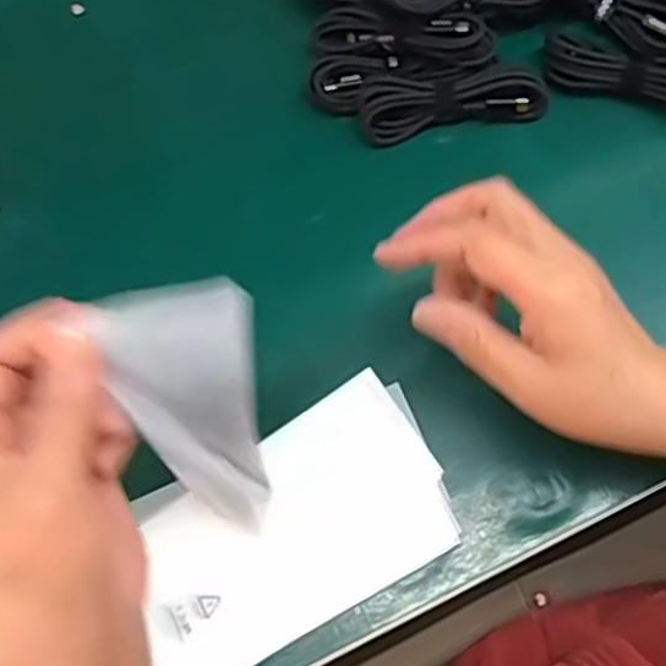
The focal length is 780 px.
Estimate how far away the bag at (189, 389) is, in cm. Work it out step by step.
Opposite edges: (206, 279), (247, 530)
Physical size ≈ 10.6 cm
Size in pixels = √((247 − 206)² + (530 − 279)²) = 254 px
Distance = focal length × physical size / size in pixels = 780 × 10.6 / 254 = 32.6 cm
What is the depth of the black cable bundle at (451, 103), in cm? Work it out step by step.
Opposite edges: (356, 117), (545, 83)
Physical size ≈ 11.5 cm
Size in pixels = √((545 − 356)² + (117 − 83)²) = 192 px
Distance = focal length × physical size / size in pixels = 780 × 11.5 / 192 = 46.7 cm
